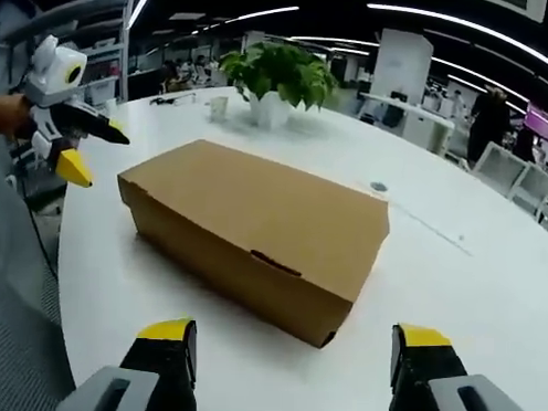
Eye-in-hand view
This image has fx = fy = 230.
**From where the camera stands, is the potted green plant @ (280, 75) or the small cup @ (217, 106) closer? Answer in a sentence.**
Of the potted green plant @ (280, 75) and the small cup @ (217, 106), the one in front from the camera's view is the potted green plant.

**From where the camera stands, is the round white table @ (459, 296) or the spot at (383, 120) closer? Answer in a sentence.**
Of the round white table @ (459, 296) and the spot at (383, 120), the one in front from the camera's view is the round white table @ (459, 296).

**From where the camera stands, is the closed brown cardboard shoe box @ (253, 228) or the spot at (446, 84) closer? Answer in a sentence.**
Of the closed brown cardboard shoe box @ (253, 228) and the spot at (446, 84), the one in front from the camera's view is the closed brown cardboard shoe box @ (253, 228).

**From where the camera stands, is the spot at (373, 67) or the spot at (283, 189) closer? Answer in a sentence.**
Of the spot at (373, 67) and the spot at (283, 189), the one in front from the camera's view is the spot at (283, 189).

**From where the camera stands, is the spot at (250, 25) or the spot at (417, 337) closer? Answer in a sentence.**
Of the spot at (250, 25) and the spot at (417, 337), the one in front from the camera's view is the spot at (417, 337).

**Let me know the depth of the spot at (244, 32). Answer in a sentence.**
From the lens, the spot at (244, 32) is about 530.2 cm away.

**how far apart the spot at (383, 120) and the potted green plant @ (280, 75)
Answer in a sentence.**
The spot at (383, 120) and the potted green plant @ (280, 75) sit about 439.7 cm from each other.

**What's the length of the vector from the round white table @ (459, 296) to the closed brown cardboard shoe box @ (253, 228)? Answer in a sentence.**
The segment joining the round white table @ (459, 296) and the closed brown cardboard shoe box @ (253, 228) has a length of 30.3 cm.

